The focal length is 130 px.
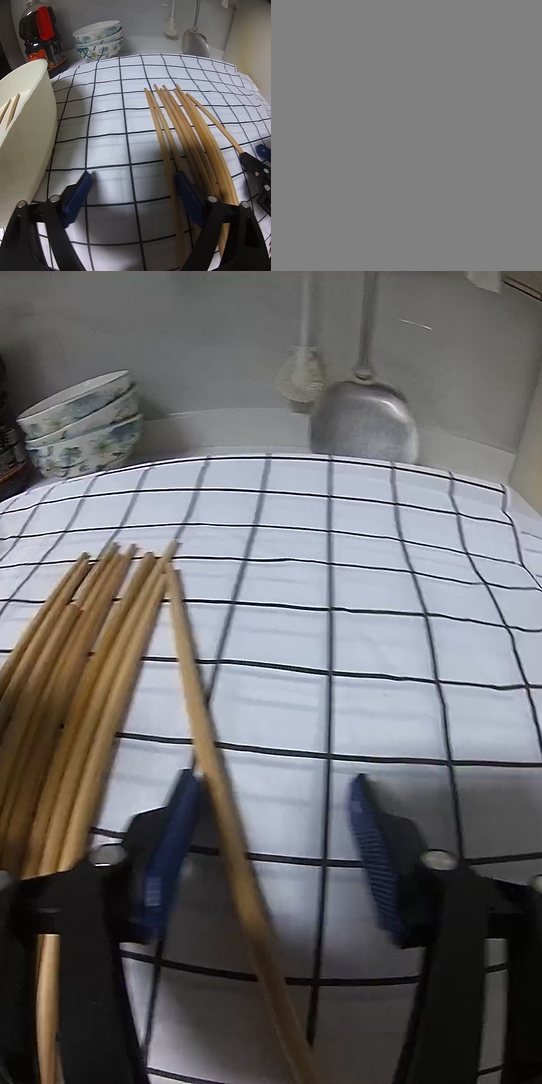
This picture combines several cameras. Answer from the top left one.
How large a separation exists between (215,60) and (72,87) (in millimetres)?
356

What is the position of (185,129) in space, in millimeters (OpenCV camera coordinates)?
(62, -8, 148)

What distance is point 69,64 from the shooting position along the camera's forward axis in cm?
29.0

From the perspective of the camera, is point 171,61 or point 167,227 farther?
point 171,61

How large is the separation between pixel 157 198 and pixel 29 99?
139mm

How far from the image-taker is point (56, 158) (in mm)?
128

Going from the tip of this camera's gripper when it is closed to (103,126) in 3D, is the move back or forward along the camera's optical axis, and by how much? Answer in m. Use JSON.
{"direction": "forward", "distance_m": 0.025}

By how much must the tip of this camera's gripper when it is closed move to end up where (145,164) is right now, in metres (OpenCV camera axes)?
(0.012, -0.009, -0.002)

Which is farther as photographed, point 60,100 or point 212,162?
point 60,100

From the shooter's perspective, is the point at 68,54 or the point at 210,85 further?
the point at 68,54

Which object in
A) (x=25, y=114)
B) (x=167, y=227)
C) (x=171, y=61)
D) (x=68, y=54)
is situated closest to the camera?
(x=25, y=114)

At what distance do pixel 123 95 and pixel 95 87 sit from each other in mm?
56

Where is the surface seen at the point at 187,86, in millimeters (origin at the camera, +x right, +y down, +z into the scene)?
(95, -88, 207)

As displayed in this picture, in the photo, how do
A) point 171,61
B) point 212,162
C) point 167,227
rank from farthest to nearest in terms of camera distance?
point 171,61, point 212,162, point 167,227

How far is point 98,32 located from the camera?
0.599 feet

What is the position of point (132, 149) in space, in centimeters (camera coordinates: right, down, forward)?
(-0.3, 1.5, 13.7)

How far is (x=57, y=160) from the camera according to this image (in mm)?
127

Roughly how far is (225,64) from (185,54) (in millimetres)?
120

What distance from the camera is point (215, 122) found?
0.160 m

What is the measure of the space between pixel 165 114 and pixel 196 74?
0.154 m

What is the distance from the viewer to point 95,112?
0.169m

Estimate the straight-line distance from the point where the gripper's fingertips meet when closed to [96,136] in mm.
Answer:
60

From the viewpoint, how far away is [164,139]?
0.145 meters

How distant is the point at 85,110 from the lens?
172 mm

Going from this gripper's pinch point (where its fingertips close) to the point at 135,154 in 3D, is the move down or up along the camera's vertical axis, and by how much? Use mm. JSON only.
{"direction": "up", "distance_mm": 19}

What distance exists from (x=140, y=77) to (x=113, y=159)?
0.530 feet

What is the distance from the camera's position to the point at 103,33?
7.37 inches
